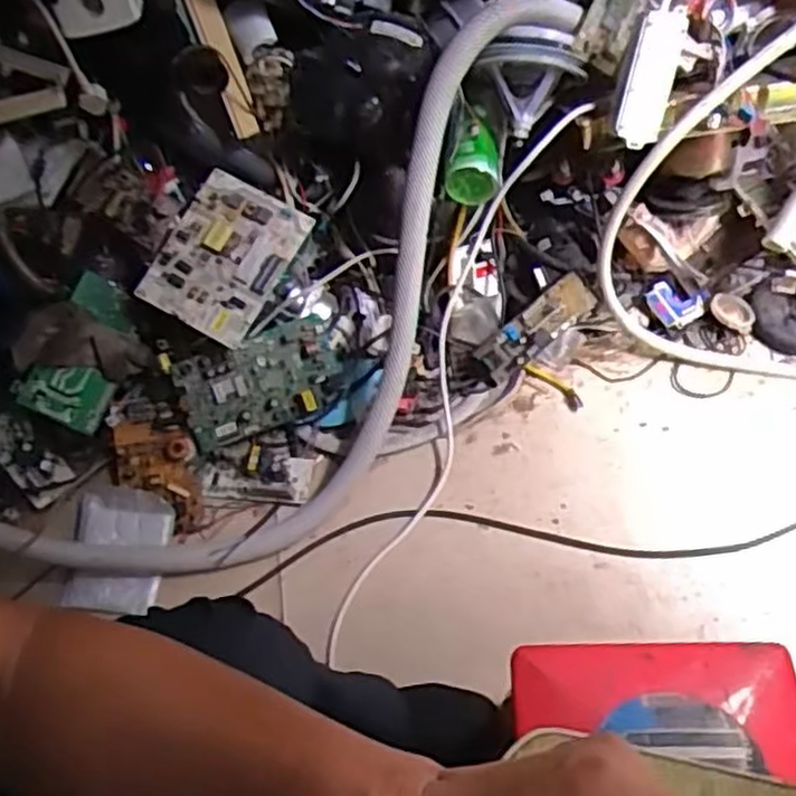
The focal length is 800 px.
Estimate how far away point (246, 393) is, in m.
1.04
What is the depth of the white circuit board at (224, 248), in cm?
100.5
